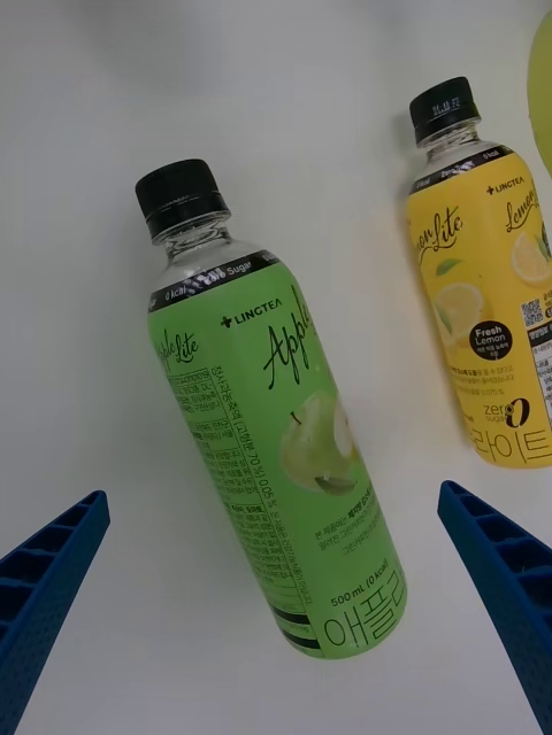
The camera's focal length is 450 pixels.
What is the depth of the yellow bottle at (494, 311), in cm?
23.1
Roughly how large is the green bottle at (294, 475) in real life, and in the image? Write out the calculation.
Real size ≈ 20.2 cm
Endpoints: (162, 167), (368, 648)
Size in pixels = √((368 - 162)² + (648 - 167)²) = 523 px
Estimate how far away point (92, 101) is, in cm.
18.9
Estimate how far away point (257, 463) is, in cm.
16.3
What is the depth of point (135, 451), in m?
0.20
